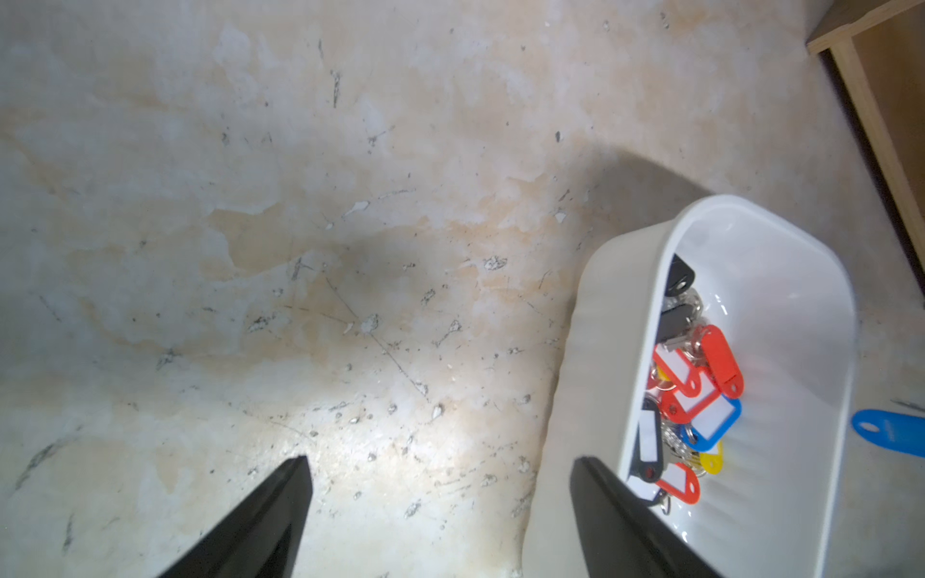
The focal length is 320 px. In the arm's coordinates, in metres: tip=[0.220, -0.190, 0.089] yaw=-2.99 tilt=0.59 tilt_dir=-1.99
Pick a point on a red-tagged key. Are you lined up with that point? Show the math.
Red-tagged key: at (714, 346)
Going straight down, the gripper lands at: (402, 395)
Offset right in the picture ≈ 0.220 m
Offset up in the picture ≈ 0.014 m
Picture right, in the arm's axes = (cos(yaw), sin(yaw)) = (cos(-2.99), sin(-2.99)) = (-0.989, -0.151)
Picture up, in the arm's axes = (-sin(yaw), cos(yaw)) = (0.151, -0.989)
Move = offset right * picture right + offset up * picture up = 0.220 * (-0.989, -0.151) + 0.014 * (0.151, -0.989) = (-0.215, -0.047) m
Goal = tip + move = (0.220, -0.190) + (-0.215, -0.047) = (0.005, -0.237) m
Distance to move = sqrt((-0.215)^2 + (-0.047)^2) = 0.220 m
Lined up (within 0.02 m)? 0.220 >= 0.02, so no
